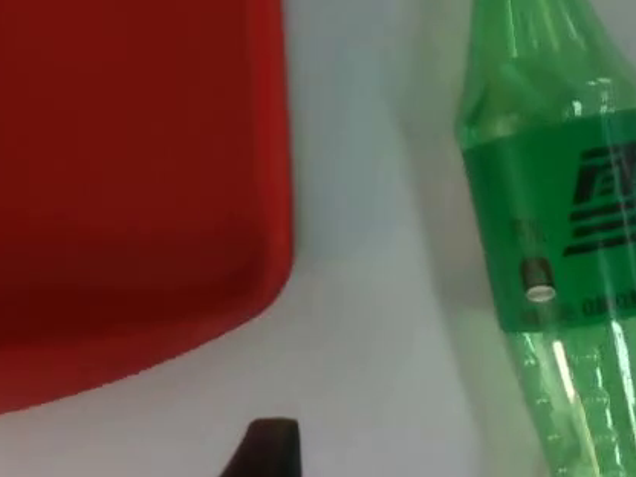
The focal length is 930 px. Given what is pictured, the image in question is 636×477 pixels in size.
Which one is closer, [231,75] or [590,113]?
[590,113]

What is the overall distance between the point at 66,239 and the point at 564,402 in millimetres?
168

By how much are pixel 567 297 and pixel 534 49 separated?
3.13 inches

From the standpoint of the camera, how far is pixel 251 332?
1.048 feet

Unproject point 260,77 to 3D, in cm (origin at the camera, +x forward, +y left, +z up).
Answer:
(31.3, 1.9, 5.4)

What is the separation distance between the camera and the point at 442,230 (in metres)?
0.327

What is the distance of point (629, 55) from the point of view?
334 millimetres

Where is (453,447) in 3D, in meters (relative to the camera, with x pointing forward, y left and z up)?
(0.327, -0.047, -0.072)

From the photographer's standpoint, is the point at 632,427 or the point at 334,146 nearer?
the point at 632,427

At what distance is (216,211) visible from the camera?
313 mm

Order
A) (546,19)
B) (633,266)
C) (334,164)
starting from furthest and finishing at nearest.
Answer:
(334,164)
(546,19)
(633,266)

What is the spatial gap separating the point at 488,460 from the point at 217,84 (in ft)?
0.524

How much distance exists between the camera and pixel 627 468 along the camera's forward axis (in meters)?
0.297

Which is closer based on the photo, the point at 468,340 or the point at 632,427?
the point at 632,427

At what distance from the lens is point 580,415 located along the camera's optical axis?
295mm

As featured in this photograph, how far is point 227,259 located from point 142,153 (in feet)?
0.147

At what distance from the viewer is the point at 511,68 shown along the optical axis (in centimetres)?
29.7

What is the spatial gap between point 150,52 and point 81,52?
22 mm

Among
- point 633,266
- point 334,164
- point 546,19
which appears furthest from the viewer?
point 334,164

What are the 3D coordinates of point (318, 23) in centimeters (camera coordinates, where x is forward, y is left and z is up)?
(32.4, 0.0, 7.4)

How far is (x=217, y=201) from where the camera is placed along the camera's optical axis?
314 millimetres

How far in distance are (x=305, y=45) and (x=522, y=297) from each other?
114 mm

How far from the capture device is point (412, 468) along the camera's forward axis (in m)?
0.325
